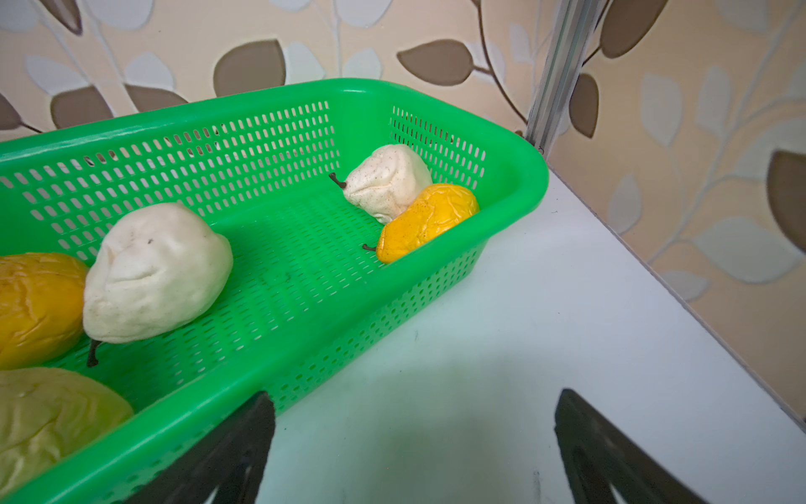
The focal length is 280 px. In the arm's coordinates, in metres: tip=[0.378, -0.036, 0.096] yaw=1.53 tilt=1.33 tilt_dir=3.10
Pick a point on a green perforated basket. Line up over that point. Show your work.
Green perforated basket: at (239, 156)
Spot straight below the gripper: (410, 475)
Offset right in the image ≈ -0.167 m
Offset up in the image ≈ 0.217 m
Image right, in the arm's axes = (cos(yaw), sin(yaw)) = (cos(1.53), sin(1.53)) = (0.041, 0.999)
Image up, in the arm's axes = (-sin(yaw), cos(yaw)) = (-0.999, 0.041)
Move = offset right * image right + offset up * image up = -0.167 * (0.041, 0.999) + 0.217 * (-0.999, 0.041) = (-0.224, -0.158) m
Goal = tip + move = (0.378, -0.036) + (-0.224, -0.158) = (0.154, -0.194) m
Distance to move = sqrt((-0.224)^2 + (-0.158)^2) = 0.274 m
Lined up before moving (within 0.02 m)? 0.274 >= 0.02, so no
